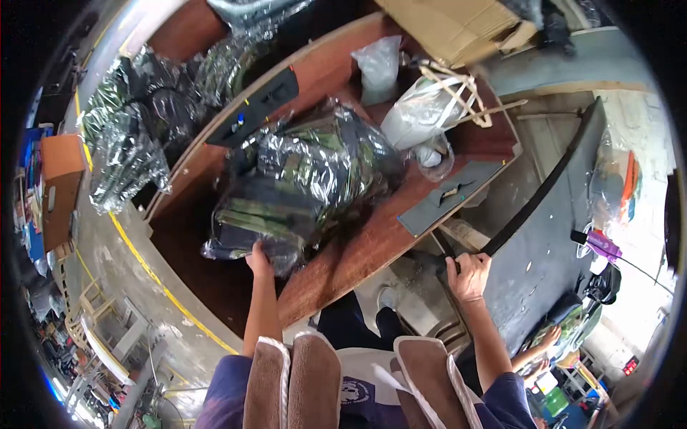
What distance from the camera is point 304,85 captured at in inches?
24.46

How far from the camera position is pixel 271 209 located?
2.428 ft

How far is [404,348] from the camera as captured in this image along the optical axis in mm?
234

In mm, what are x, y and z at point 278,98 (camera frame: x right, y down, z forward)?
(-206, -380, 558)

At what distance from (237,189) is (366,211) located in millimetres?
592

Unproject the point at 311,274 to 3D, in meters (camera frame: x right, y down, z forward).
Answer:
(-0.148, 0.208, 0.887)

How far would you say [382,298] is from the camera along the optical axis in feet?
4.44

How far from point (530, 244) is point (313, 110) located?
1.00 metres

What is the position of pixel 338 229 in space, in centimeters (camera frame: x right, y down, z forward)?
(-4.2, 2.6, 104.5)

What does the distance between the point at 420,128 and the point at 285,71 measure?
1.603 feet

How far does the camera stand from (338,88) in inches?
33.74

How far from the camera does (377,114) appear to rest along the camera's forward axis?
42.38 inches

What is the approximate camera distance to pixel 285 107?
2.262 ft

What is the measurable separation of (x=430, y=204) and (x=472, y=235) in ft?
0.57

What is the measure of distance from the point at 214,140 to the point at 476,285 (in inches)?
31.96

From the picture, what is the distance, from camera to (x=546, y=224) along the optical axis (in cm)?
45.0

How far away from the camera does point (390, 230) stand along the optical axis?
766mm

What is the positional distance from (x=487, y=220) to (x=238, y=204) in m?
1.51
